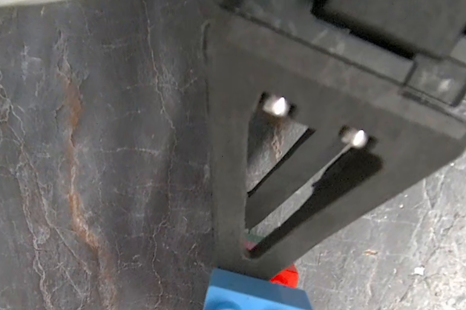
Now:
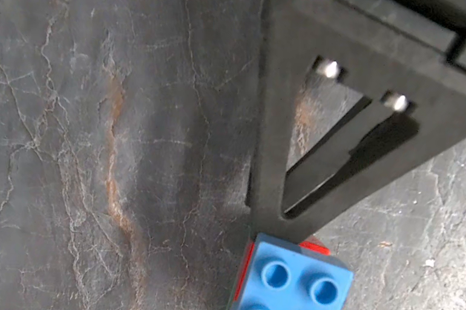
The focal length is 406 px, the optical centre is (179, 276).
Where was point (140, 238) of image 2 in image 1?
[109, 254]
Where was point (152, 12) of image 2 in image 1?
[107, 9]
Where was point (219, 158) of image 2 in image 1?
[188, 166]
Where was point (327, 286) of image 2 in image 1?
out of view
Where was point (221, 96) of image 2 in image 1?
[186, 99]
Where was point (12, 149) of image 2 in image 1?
out of view
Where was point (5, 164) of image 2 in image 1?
out of view
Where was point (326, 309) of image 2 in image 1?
out of view
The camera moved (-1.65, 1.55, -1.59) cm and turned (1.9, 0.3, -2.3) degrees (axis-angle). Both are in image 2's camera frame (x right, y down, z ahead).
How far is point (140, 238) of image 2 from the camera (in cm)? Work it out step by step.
In image 1: (109, 254)
Lens distortion: small
With the camera's turn undone = (109, 254) rotated by (-1.9, -0.3, 2.3) degrees = (108, 265)
Disparity in x = 108 - 140 = -32 px
Pixels from centre = 108 - 179 = -71 px
Depth = (focal length * move right - pixels from centre * move ahead) / disparity = (406 * (-1.65) - (-71) * (-1.59)) / (-32) = (-669.9 - 112.89) / (-32) = -782.79 / (-32) = 24.5 cm
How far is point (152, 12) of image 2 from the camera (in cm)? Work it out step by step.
In image 1: (107, 9)
Lens distortion: small, but non-square pixels can throw off triangulation
Depth by eye ~ 21.2 cm
